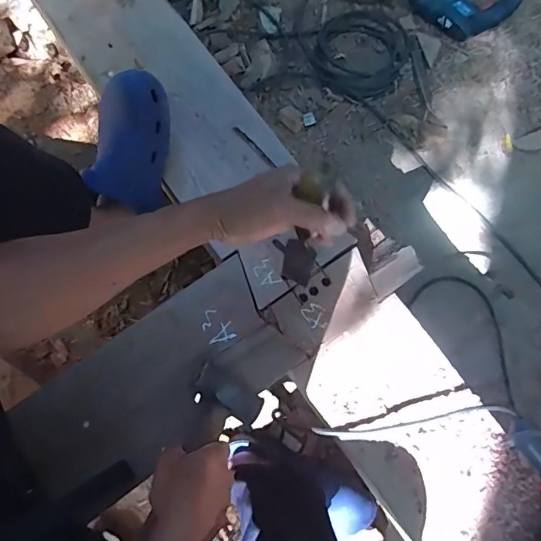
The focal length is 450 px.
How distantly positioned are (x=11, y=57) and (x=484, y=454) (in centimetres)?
116.7

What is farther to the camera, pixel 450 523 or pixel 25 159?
pixel 450 523

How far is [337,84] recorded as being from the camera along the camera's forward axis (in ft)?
3.143

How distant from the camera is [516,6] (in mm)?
978

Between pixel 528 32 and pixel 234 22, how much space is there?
65.8 centimetres

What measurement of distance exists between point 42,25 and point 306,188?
3.186ft

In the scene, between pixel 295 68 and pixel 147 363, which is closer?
pixel 147 363

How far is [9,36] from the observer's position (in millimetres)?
975

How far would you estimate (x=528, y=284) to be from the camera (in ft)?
2.893

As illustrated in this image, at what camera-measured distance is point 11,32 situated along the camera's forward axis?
98.3 centimetres

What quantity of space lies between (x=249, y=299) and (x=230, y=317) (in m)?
0.034

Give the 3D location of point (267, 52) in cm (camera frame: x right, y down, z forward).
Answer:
(-0.6, -47.7, 96.4)

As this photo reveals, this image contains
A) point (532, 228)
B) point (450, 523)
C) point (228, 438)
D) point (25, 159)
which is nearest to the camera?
point (25, 159)

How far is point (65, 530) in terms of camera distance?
0.411 metres

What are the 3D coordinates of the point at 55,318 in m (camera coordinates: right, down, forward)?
(-0.178, 0.039, 0.375)

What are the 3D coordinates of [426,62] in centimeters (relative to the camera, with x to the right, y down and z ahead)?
(34.2, -45.6, 96.9)

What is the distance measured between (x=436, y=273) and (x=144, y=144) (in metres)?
0.587

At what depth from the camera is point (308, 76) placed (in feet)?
3.160

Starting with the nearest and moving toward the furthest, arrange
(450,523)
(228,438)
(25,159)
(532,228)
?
(25,159)
(450,523)
(228,438)
(532,228)

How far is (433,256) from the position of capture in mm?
877

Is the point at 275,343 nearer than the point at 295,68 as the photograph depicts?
Yes

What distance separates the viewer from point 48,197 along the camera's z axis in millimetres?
498

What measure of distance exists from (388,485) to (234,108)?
55.1 cm
